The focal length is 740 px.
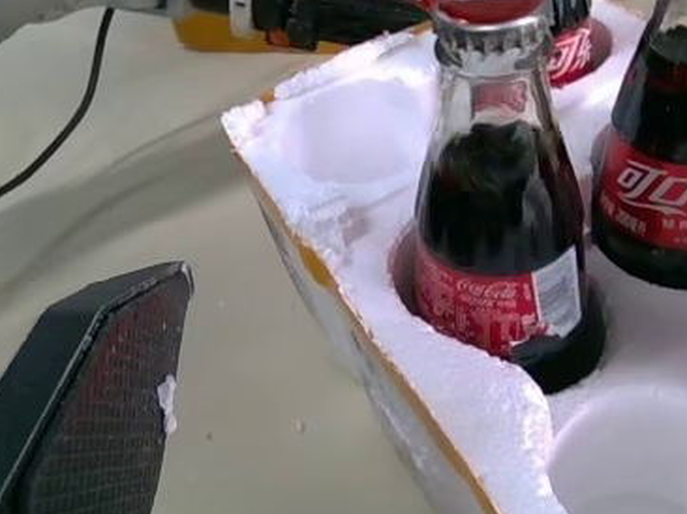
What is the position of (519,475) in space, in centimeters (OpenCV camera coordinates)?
(4.1, 5.2, 17.6)

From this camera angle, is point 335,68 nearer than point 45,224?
Yes

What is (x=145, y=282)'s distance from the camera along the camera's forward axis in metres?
0.09

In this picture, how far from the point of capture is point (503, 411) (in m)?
0.19

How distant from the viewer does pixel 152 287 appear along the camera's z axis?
8.8 centimetres

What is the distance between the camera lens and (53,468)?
62mm

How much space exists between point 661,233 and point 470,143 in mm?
77

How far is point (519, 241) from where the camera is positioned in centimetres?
20.4

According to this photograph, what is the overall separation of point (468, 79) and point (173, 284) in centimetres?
11.6

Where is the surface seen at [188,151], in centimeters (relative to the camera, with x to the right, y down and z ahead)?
(-10.0, -6.9, 47.8)

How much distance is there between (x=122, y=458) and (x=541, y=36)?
0.14 metres

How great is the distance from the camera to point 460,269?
0.698ft

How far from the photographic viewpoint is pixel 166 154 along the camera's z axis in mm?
478

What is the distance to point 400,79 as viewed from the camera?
30.5 centimetres

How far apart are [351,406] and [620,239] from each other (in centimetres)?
13.7

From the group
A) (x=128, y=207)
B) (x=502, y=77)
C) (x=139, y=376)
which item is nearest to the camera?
(x=139, y=376)

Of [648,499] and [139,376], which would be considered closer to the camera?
[139,376]

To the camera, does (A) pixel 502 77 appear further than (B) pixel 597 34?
No

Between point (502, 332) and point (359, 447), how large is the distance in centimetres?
10.8

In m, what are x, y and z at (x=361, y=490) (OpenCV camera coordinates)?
(0.007, 0.092, 0.292)

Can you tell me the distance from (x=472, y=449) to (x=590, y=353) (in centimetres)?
7.1

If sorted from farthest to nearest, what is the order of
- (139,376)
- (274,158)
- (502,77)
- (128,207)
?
(128,207) → (274,158) → (502,77) → (139,376)

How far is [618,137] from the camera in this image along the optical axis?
0.23 metres
